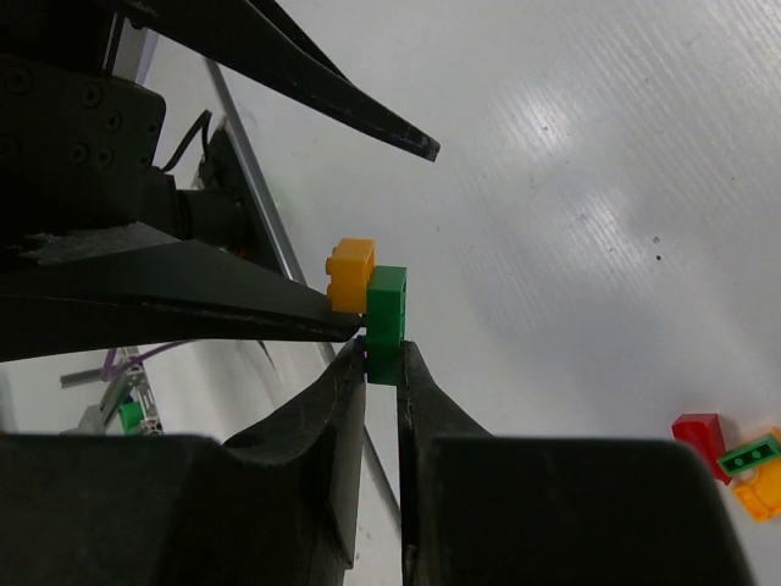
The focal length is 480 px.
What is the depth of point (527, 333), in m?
0.298
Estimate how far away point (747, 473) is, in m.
0.222
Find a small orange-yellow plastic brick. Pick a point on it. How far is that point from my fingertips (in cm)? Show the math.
Where the fingertips would meet: at (383, 350), depth: about 14.9 cm
Small orange-yellow plastic brick: at (350, 263), depth: about 12.7 cm
Forward = object depth - fingertip depth = 12.7 - 14.9 = -2.2 cm
Right of the fingertips: about -0.8 cm
Down from the fingertips: about -2.6 cm
Straight-line distance = sqrt(forward^2 + right^2 + down^2) = sqrt((-2.2)^2 + (-0.8)^2 + (-2.6)^2) = 3.5 cm
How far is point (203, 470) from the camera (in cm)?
3.3
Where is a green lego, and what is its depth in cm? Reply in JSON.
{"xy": [736, 457], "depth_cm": 21.3}
